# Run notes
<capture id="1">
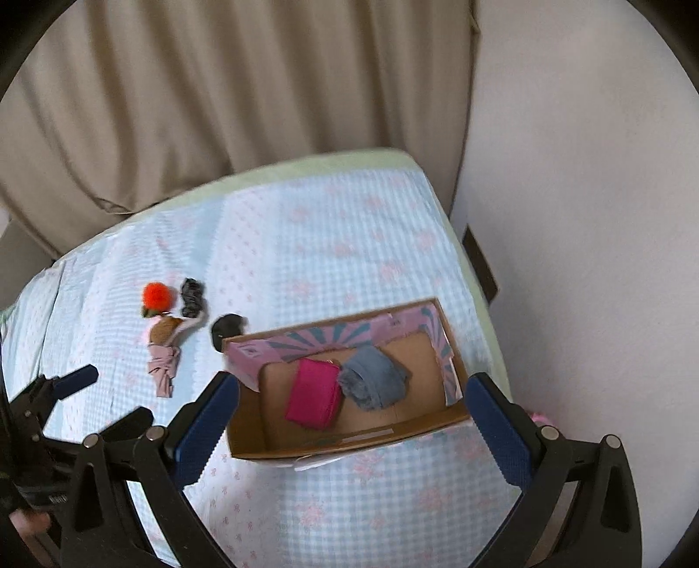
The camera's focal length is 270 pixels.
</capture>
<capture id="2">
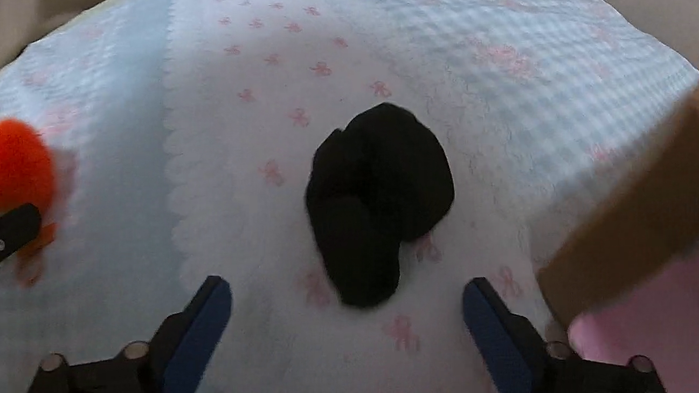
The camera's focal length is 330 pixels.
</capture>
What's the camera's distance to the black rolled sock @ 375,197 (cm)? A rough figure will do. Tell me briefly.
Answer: I'd say 11 cm.
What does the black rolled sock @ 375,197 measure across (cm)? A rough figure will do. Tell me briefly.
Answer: It measures about 5 cm.
